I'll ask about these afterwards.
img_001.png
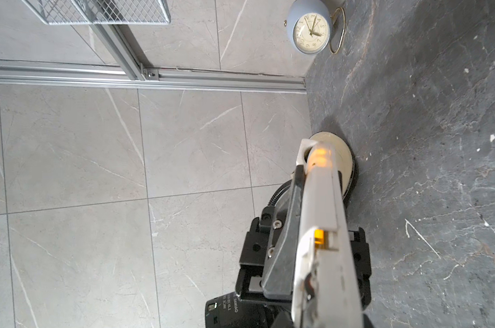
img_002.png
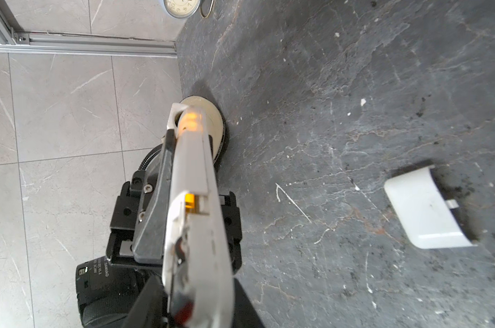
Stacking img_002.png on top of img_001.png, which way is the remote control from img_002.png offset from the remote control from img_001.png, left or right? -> Left.
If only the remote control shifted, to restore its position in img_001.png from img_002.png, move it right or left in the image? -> Right.
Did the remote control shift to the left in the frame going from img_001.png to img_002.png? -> Yes.
